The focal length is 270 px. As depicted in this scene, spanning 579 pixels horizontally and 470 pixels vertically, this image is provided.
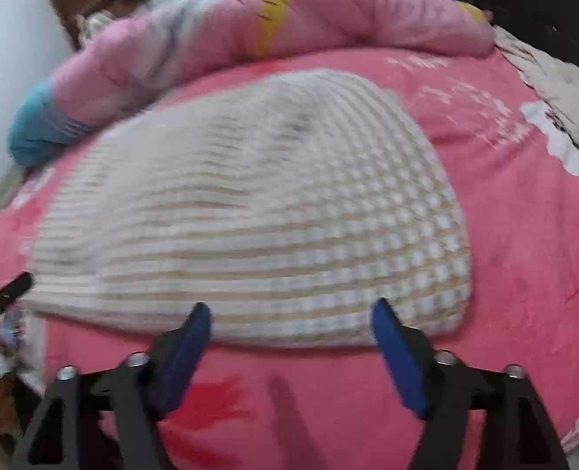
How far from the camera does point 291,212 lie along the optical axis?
0.168 m

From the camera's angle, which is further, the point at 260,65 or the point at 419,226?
the point at 260,65

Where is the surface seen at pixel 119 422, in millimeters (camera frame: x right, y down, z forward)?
(-41, 45, 43)

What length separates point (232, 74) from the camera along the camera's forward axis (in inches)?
19.59

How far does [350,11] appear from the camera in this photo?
1.362ft

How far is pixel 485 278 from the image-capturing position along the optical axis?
0.142 metres

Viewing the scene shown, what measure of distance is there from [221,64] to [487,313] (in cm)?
67.7

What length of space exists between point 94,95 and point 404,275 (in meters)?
0.768

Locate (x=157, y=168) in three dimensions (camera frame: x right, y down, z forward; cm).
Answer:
(-11.3, -5.8, 20.9)

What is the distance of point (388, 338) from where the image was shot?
0.298 ft

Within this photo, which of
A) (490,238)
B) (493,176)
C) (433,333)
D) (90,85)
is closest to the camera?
(433,333)

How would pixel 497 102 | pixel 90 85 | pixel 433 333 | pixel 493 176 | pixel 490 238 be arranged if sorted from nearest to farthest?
1. pixel 433 333
2. pixel 490 238
3. pixel 493 176
4. pixel 497 102
5. pixel 90 85

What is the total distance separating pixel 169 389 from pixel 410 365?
7.4 centimetres

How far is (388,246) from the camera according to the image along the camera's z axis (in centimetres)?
15.0

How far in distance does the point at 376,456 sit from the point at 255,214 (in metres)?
0.166

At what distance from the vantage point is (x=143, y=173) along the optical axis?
0.692ft

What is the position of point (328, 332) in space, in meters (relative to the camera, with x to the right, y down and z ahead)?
(0.021, 0.053, 0.139)

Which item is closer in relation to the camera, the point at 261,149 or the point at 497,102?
the point at 261,149

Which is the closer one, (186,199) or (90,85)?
(186,199)

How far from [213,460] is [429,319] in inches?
6.14

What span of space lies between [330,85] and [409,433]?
0.304m

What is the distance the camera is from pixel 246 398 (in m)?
0.138

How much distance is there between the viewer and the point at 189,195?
18.5cm
